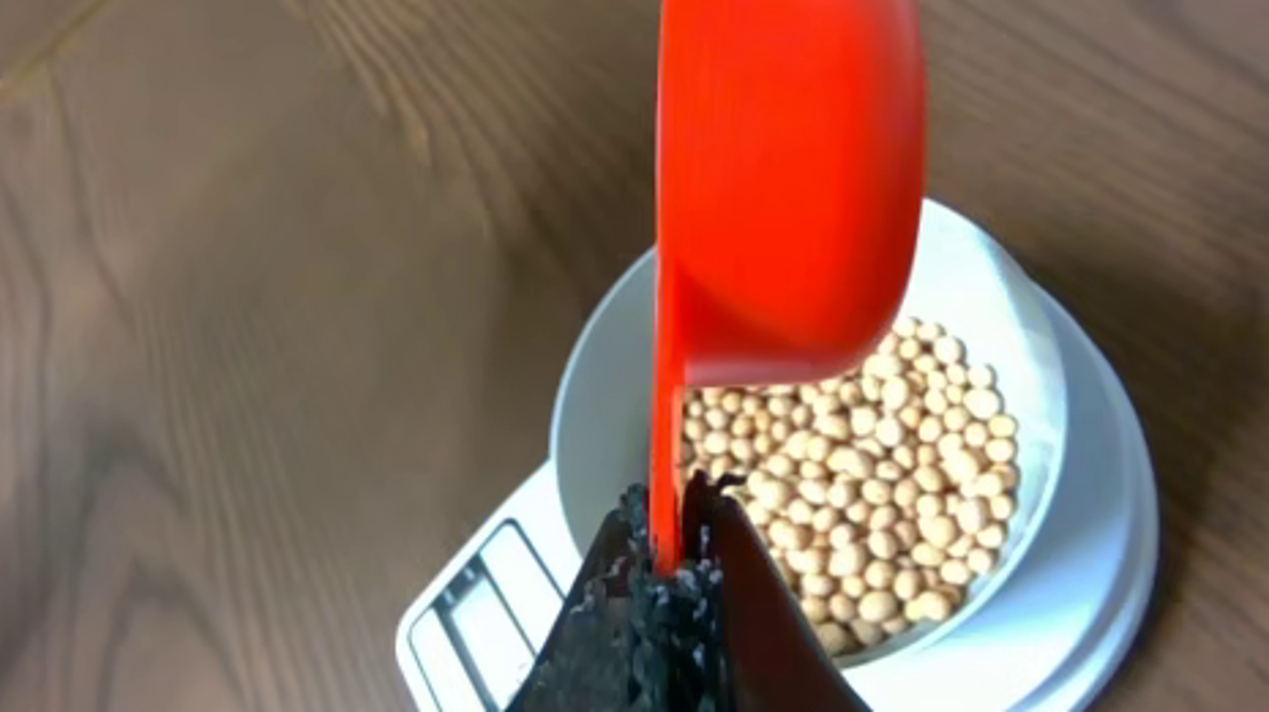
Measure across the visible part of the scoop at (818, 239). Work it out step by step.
Actual size ≈ 2.7 cm
Edge pixels: (660, 236), (914, 241)
Size in the image = √((914 − 660)² + (241 − 236)²) = 254 px
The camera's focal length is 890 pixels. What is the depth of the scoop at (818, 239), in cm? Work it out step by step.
Distance = focal length × actual size / size in the image = 890 × 2.7 / 254 = 9.5 cm
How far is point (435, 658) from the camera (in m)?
0.283
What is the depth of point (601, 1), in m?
0.455
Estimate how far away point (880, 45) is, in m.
0.092
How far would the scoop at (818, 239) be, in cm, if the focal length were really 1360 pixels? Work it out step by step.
Distance = focal length × actual size / size in the image = 1360 × 2.7 / 254 = 14.5 cm
